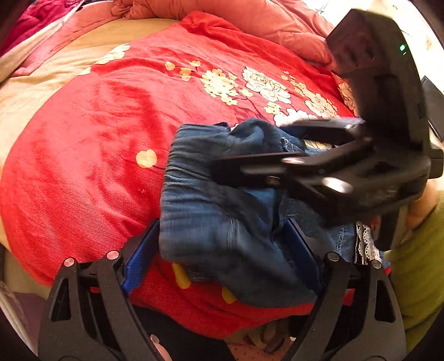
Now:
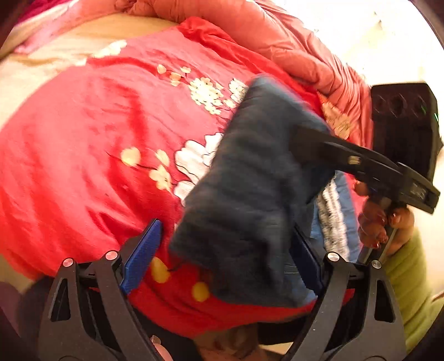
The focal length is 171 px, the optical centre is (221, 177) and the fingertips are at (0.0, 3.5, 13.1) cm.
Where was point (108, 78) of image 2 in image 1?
[114, 81]
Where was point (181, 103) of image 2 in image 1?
[195, 97]
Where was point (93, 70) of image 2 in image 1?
[99, 77]
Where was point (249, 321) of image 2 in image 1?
[277, 317]
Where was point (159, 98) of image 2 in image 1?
[171, 95]
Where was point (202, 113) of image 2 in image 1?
[219, 105]
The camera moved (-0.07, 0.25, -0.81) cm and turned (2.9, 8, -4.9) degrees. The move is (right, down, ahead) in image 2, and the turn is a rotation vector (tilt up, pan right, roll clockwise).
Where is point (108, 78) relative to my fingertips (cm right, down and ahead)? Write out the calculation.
Same point in image 1: (114, 81)
Lens distortion: too large to triangulate
Estimated depth ≈ 14.6 cm
Right of the camera ≈ -13.6 cm
Down from the camera ≈ -11.9 cm
Offset = (right, down, depth) − fingertips = (-13.6, -11.9, 14.6) − (0.0, 3.5, 13.1) = (-13.6, -15.4, 1.5) cm
Would closing now pinch that exact spot? no
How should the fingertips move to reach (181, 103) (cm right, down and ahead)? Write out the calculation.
Same point in image 1: (195, 97)
Lens distortion: small
With the camera's turn undone = (195, 97) rotated by (-2.9, -8, 4.9) degrees = (178, 102)
Shift in x = 178 − 181 = -3 px, too small to triangulate
Estimated depth ≈ 19.3 cm
Right of the camera ≈ -4.9 cm
Down from the camera ≈ -9.0 cm
Offset = (right, down, depth) − fingertips = (-4.9, -9.0, 19.3) − (0.0, 3.5, 13.1) = (-4.9, -12.5, 6.2) cm
Would closing now pinch that exact spot? no
